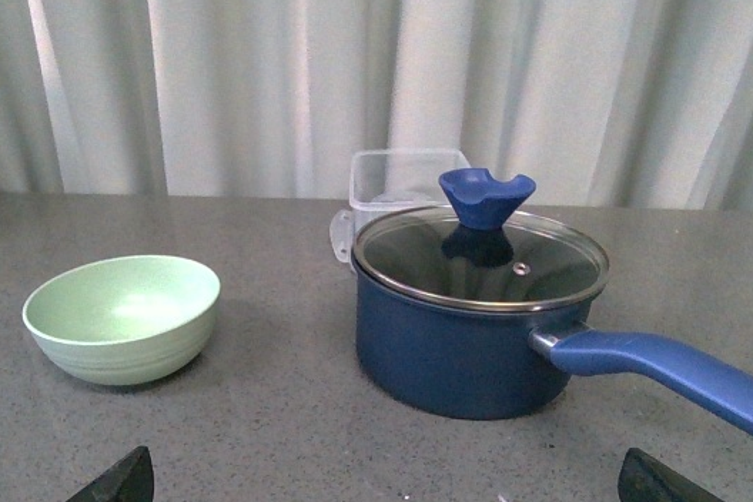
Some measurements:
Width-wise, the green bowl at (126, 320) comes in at 12.5cm.
